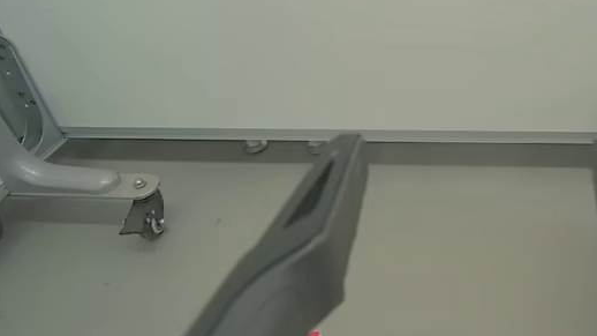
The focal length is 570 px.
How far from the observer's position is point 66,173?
0.91 metres

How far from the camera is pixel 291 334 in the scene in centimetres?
8.3

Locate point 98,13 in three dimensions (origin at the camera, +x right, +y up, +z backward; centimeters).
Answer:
(-27.0, 21.8, -88.2)

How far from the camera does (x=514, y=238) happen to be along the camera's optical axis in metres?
0.73

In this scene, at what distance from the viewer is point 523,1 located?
0.65 m

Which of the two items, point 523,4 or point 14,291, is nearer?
point 523,4

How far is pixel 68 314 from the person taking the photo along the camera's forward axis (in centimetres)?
83.2

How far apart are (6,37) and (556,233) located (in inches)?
33.75

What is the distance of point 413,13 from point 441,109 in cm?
14.8

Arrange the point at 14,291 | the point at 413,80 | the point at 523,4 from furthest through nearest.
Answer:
the point at 14,291
the point at 413,80
the point at 523,4

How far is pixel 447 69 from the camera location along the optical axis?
745 mm

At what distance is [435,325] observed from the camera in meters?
0.66

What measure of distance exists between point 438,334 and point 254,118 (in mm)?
441

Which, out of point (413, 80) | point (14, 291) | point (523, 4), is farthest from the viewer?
point (14, 291)

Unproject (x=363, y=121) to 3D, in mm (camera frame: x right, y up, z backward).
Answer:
(96, 70, -845)

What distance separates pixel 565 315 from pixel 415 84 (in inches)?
14.52

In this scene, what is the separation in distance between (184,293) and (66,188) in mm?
240

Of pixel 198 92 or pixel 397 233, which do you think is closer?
pixel 397 233

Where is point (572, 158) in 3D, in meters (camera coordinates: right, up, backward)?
(0.427, 0.014, -0.820)

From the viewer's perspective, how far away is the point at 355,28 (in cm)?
75.7

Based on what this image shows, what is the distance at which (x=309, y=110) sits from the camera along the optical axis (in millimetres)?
866

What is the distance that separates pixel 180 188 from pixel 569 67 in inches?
25.33

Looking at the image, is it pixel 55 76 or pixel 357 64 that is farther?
pixel 55 76
